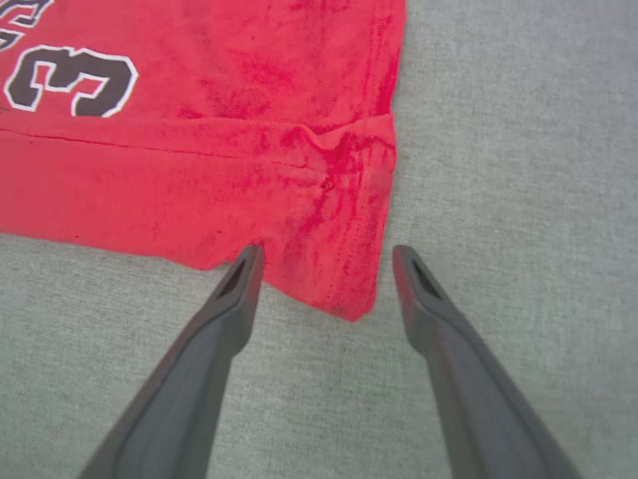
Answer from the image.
So how far away from us is the spot at pixel (x=79, y=369) in this picture in m?
Answer:
0.154 metres.
How far does the spot at pixel (x=96, y=423) lie from the point of view of this shot in m?
Answer:
0.151 metres.
Find the distance between the spot at pixel (x=542, y=367) and the camera. Report lengths in m.
Answer:
0.137 metres.
